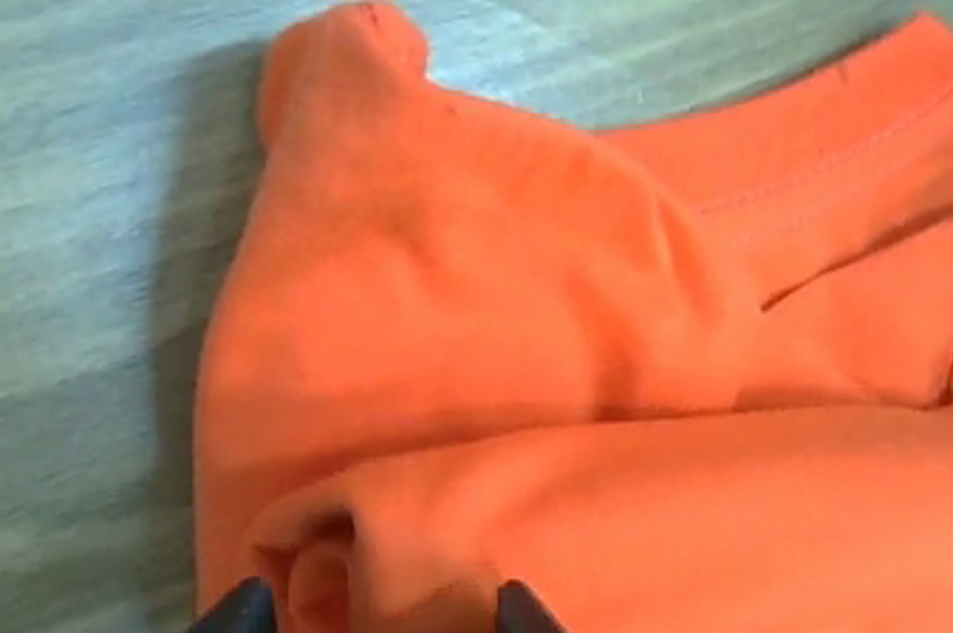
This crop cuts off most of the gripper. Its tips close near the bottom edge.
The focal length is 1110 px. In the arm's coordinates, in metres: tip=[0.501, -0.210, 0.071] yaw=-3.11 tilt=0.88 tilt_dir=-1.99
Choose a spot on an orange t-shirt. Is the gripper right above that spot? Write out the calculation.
Orange t-shirt: at (646, 340)
Where the gripper would land: (377, 604)
Error right in the picture ≈ 0.062 m
Error up in the picture ≈ 0.036 m
Picture right, in the arm's axes = (cos(yaw), sin(yaw)) = (cos(-3.11), sin(-3.11)) = (-1.000, -0.032)
Picture up, in the arm's axes = (-sin(yaw), cos(yaw)) = (0.032, -1.000)
Move = error right × picture right + error up × picture up = 0.062 × (-1.000, -0.032) + 0.036 × (0.032, -1.000) = (-0.061, -0.038) m
New position = tip + move = (0.501, -0.210) + (-0.061, -0.038) = (0.440, -0.248) m
Distance to move = √((-0.061)² + (-0.038)²) = 0.072 m
Lined up (within 0.02 m)? 0.072 ≥ 0.02, so no
